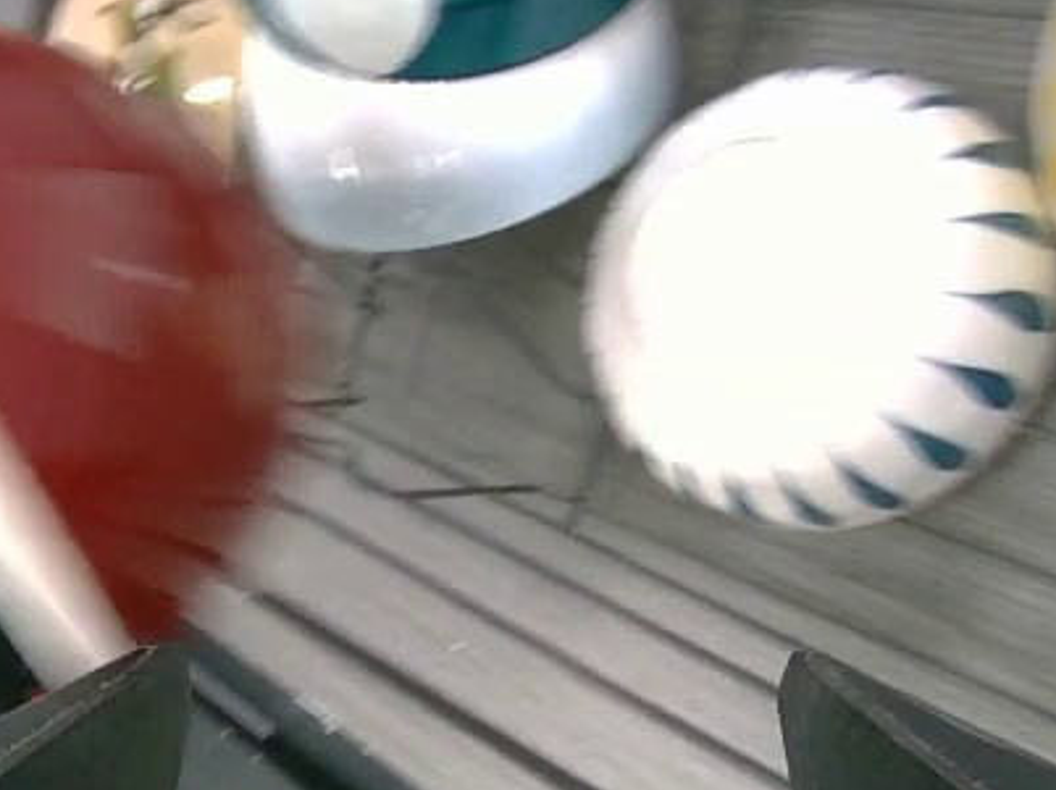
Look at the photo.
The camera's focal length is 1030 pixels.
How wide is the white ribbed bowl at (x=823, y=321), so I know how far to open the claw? 4.0 inches
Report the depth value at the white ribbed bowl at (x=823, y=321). 8.3 inches
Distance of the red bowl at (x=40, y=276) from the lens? 5.1 inches
